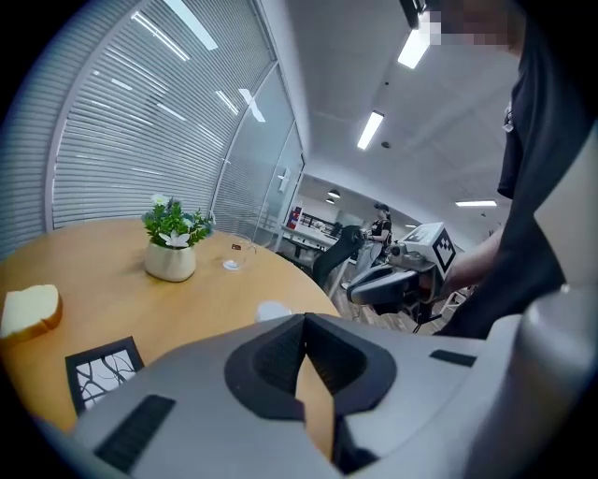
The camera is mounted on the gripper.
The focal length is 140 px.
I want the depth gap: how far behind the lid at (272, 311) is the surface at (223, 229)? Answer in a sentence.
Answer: The surface at (223, 229) is farther from the camera than the lid at (272, 311) by 119.6 centimeters.
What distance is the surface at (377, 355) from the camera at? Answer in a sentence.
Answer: The estimated depth of the surface at (377, 355) from the camera is 4.6 centimeters.
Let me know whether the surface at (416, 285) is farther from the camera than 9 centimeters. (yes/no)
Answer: Yes
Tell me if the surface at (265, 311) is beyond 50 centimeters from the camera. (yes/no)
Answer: No
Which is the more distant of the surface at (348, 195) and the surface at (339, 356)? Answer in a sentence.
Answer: Comparing the surface at (339, 356) and the surface at (348, 195), the more distant object is the surface at (348, 195).
